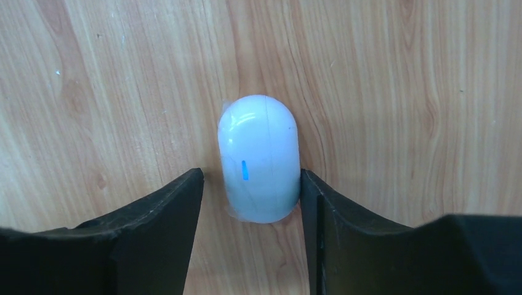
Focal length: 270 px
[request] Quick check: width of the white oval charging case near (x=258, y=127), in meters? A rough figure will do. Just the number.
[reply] 0.04
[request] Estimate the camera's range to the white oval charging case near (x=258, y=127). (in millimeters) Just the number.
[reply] 122
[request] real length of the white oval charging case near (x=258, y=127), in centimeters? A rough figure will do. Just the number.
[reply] 6
